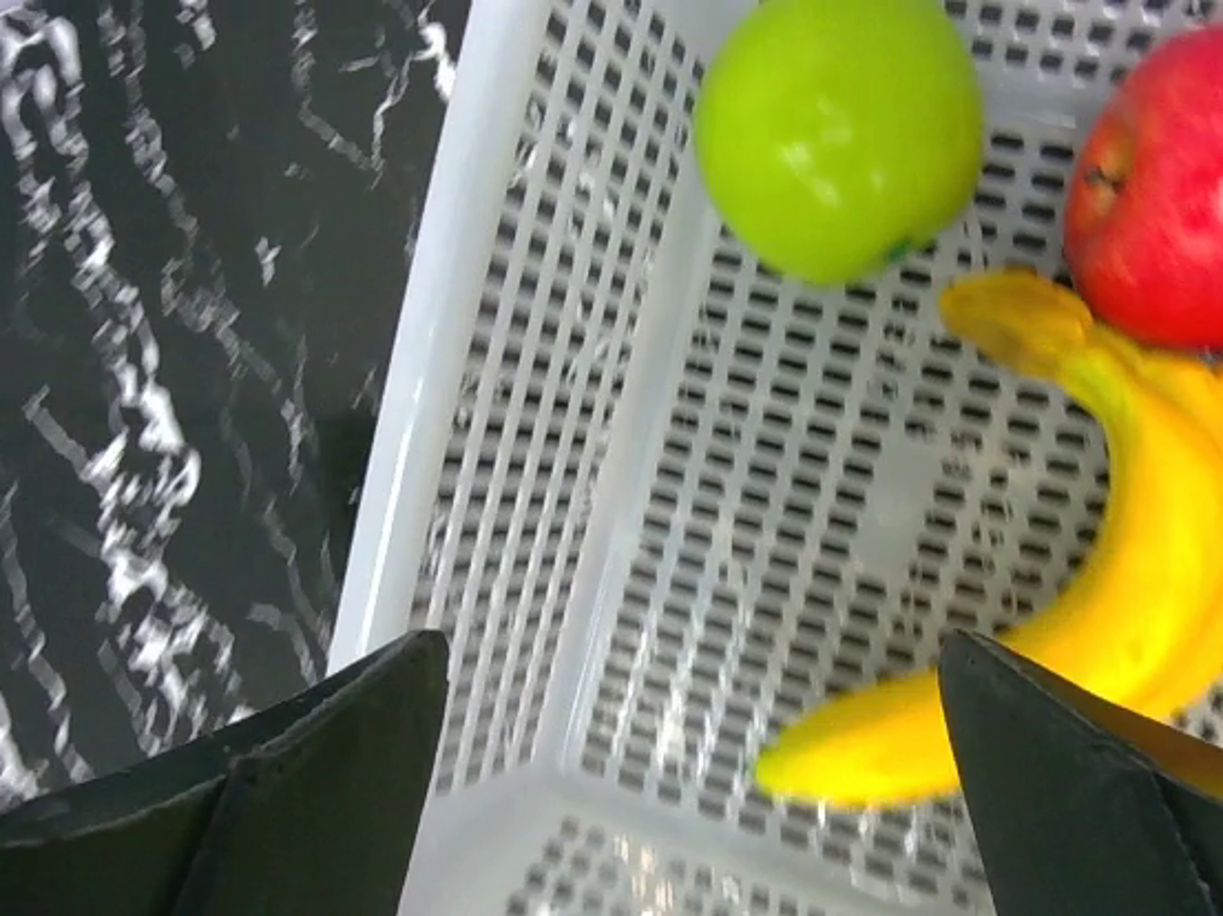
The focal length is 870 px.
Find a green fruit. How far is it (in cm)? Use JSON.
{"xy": [837, 127], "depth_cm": 22.0}
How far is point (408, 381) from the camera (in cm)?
21.9
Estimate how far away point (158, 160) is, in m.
0.35
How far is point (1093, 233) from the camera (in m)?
0.23
